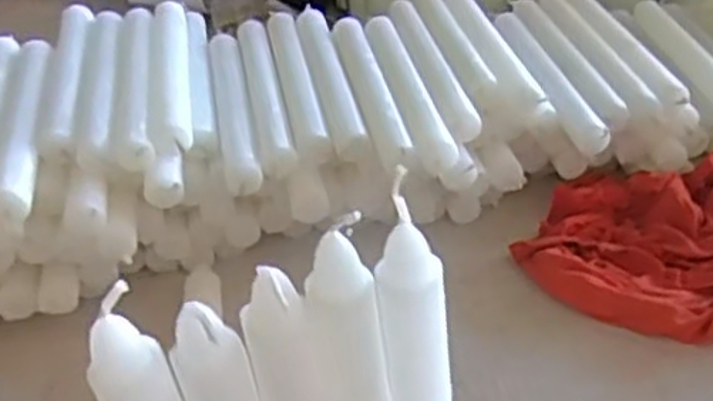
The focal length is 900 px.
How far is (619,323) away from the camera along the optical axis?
521 millimetres

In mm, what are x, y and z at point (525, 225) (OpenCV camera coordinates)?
(116, 17, 607)

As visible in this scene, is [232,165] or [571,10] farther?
[571,10]

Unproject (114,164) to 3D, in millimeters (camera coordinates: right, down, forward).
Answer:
(-142, -21, 552)

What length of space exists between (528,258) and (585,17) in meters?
0.24

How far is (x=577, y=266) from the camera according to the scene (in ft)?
1.78

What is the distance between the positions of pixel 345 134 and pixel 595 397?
21.9 cm

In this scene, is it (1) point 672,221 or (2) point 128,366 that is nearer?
(2) point 128,366

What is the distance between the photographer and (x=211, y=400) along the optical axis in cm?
28.7

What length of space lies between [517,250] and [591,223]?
0.170 feet

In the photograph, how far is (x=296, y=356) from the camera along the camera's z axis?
0.29 m

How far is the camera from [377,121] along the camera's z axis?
56.5 centimetres

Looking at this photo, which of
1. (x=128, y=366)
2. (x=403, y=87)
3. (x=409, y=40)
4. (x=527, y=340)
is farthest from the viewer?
(x=409, y=40)

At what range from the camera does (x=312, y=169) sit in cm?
56.1

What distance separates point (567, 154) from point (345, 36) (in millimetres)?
189

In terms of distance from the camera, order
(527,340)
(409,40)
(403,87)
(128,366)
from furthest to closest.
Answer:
(409,40) → (403,87) → (527,340) → (128,366)

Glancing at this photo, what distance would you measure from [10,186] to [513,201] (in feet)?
1.04

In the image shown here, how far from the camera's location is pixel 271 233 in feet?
2.00

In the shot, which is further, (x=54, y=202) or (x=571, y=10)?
(x=571, y=10)

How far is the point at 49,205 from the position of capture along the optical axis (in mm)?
555

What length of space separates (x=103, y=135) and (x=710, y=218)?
0.38m

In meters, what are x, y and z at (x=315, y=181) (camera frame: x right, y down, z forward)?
(-0.025, -0.012, 0.564)

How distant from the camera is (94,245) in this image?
0.54m
